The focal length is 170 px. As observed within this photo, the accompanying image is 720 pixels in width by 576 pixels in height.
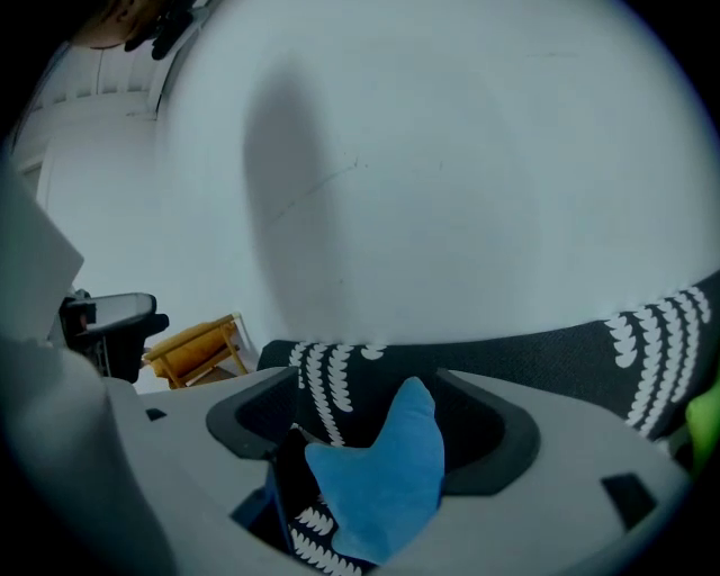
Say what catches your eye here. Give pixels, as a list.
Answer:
- star (383, 471)

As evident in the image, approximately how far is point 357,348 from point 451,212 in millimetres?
271

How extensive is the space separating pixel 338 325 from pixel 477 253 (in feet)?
0.89

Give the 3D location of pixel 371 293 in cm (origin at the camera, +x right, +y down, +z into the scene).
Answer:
(1.7, 0.7, 27.5)

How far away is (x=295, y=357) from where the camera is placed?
1.235ft

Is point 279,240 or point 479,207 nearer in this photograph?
point 479,207

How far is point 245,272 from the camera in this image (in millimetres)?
437

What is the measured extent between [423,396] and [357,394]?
13.2 centimetres

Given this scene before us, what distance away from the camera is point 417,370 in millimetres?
231

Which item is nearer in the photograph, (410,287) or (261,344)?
(410,287)

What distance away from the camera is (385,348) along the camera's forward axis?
11.12 inches

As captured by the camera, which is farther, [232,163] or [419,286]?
[232,163]

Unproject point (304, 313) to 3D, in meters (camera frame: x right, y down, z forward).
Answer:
(-0.130, 0.056, 0.375)

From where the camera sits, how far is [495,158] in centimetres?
13.4

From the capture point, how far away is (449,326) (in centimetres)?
23.4

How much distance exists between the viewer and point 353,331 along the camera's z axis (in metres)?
0.32

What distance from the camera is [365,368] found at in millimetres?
277

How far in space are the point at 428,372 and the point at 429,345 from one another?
4.2 cm
